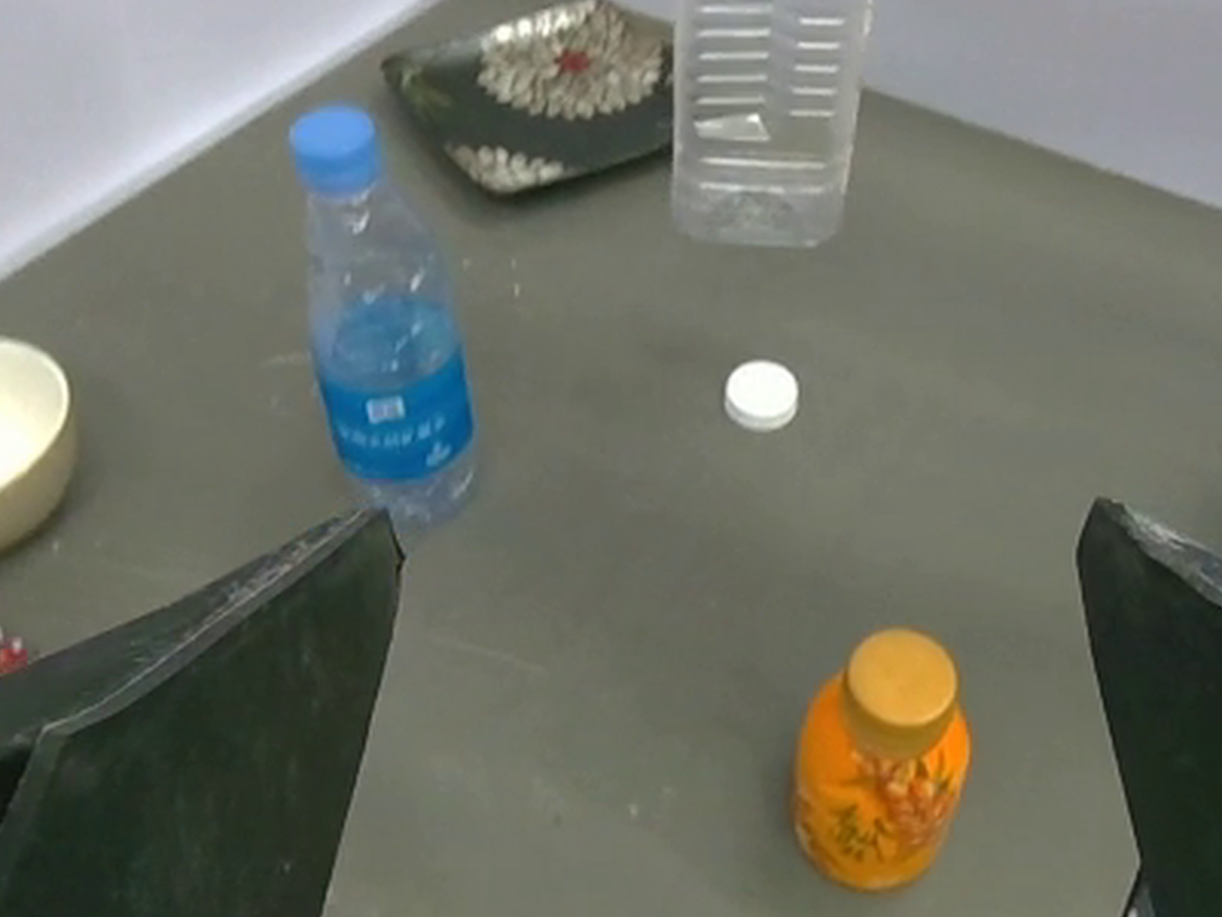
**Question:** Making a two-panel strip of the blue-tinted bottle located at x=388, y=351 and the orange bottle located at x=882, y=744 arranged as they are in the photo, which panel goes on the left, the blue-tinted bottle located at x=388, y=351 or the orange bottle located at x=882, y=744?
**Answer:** the blue-tinted bottle

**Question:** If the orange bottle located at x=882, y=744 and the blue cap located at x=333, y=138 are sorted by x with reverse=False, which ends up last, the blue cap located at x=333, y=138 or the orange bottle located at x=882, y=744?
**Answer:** the orange bottle

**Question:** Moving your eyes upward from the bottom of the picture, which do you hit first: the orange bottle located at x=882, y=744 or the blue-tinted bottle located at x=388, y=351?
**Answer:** the orange bottle

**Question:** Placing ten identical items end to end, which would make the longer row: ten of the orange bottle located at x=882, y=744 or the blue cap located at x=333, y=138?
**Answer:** the orange bottle

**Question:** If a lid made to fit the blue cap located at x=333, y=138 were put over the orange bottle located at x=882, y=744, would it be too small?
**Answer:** yes

